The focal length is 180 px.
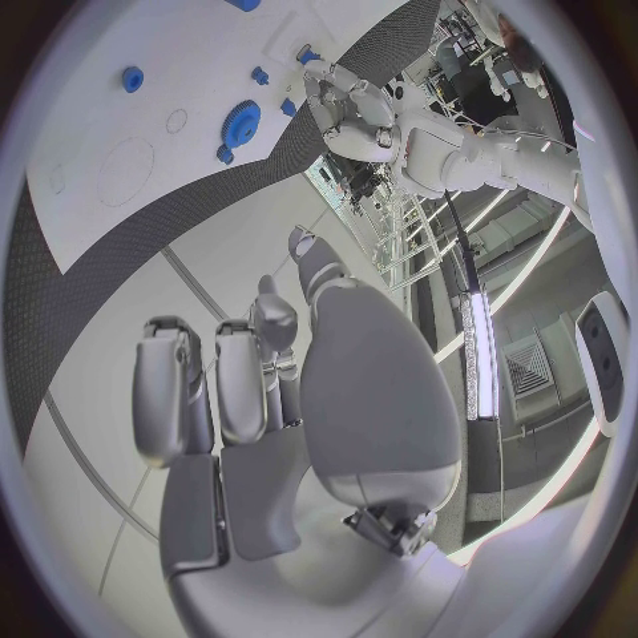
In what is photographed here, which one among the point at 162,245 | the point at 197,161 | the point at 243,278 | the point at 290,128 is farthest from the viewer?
the point at 243,278

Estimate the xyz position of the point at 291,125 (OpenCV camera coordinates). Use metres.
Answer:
(-0.046, -0.330, 0.297)

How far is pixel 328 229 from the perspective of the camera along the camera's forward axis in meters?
1.36

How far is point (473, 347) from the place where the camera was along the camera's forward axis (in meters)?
0.47

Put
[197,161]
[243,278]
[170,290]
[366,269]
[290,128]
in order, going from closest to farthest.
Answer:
[197,161], [290,128], [170,290], [243,278], [366,269]

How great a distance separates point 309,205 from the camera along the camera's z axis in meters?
1.27

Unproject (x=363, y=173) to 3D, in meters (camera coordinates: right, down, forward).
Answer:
(0.552, -1.287, 1.699)

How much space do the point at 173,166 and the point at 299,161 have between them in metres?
0.50

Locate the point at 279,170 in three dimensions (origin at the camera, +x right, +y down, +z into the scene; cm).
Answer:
(-10.3, -36.4, 47.6)

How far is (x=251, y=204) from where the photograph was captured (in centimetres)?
100.1

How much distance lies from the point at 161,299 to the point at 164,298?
0.01m

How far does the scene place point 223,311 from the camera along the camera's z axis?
849 millimetres

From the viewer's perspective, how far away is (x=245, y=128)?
0.18 metres

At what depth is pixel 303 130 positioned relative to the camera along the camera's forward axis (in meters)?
0.35

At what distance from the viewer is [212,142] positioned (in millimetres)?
172

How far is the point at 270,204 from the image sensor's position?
108.0 centimetres

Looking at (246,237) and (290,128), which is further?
(246,237)

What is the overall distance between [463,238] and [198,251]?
1.24 meters

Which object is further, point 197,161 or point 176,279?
point 176,279

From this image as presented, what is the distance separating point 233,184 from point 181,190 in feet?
0.50

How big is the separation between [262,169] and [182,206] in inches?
9.08

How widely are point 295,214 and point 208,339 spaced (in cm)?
88.1

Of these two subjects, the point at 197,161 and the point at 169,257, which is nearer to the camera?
the point at 197,161
